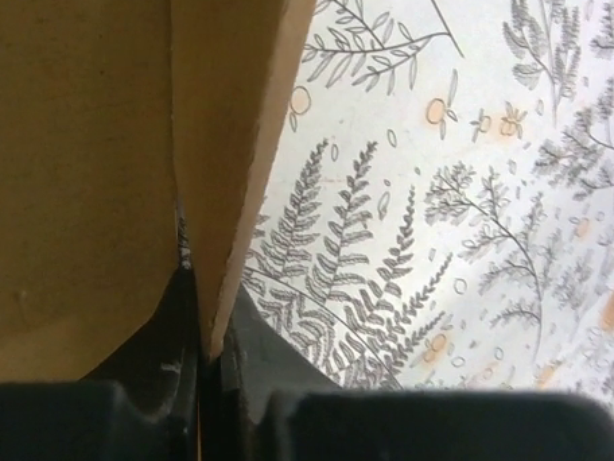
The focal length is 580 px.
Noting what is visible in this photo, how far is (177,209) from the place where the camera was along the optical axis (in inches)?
5.46

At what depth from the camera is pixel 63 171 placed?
119 millimetres

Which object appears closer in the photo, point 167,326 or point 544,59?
point 167,326

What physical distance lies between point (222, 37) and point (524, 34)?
136 mm

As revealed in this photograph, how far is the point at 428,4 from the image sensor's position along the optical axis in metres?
0.172

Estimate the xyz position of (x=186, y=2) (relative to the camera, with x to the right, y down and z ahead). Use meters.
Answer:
(-0.024, -0.045, 0.112)

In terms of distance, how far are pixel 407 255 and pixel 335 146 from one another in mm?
62

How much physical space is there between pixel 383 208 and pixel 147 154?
0.303 feet

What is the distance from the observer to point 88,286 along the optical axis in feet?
0.441

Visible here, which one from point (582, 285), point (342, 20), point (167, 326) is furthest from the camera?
point (582, 285)

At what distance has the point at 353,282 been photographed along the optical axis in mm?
204

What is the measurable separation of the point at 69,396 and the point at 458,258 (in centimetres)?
21.8

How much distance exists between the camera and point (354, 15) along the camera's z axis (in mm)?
157

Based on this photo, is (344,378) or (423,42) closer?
(423,42)

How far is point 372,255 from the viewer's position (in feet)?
0.671

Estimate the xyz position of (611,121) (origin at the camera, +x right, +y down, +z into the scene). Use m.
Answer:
(0.127, -0.046, 0.267)

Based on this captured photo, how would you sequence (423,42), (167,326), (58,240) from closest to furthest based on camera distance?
(167,326) → (58,240) → (423,42)

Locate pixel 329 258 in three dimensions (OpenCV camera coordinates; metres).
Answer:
(0.006, 0.009, 0.191)

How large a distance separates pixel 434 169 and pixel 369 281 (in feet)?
0.144

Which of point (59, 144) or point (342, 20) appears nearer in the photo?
point (59, 144)

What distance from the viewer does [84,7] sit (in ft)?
0.352

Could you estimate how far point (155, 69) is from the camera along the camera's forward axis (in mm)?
121

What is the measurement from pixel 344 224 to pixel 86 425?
0.159m
